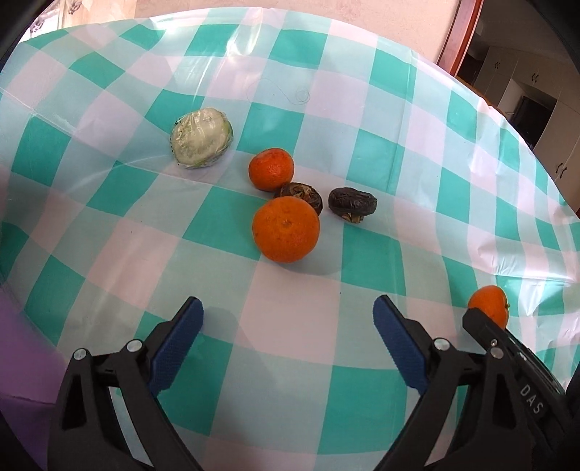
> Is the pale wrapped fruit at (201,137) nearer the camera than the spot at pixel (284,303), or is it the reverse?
spot at pixel (284,303)
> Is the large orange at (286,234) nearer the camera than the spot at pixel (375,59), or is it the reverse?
large orange at (286,234)
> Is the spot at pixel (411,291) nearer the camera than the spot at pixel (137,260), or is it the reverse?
spot at pixel (137,260)
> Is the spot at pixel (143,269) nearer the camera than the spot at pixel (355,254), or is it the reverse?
spot at pixel (143,269)
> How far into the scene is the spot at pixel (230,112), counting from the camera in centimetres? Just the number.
20.1
